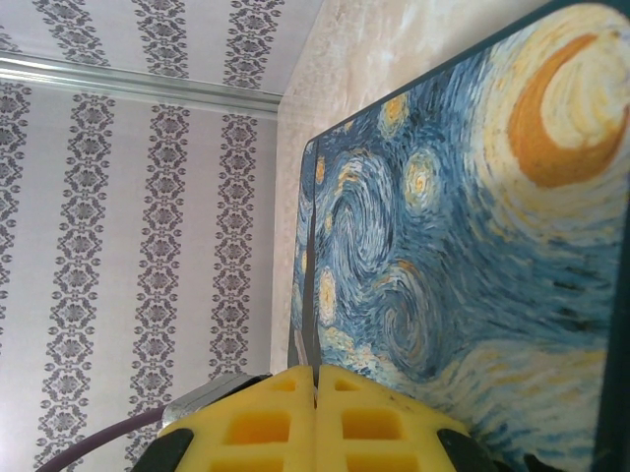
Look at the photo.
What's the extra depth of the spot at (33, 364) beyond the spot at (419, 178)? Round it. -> Approx. 0.54 m
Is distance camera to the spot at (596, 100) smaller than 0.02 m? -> Nope
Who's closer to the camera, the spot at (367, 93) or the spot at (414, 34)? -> The spot at (414, 34)
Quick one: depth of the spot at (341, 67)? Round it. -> Approx. 0.39 m
